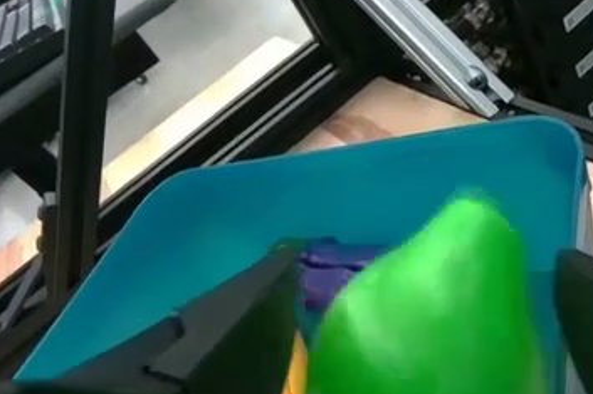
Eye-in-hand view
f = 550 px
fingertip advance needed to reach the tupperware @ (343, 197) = 118 millimetres
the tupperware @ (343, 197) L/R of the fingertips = left
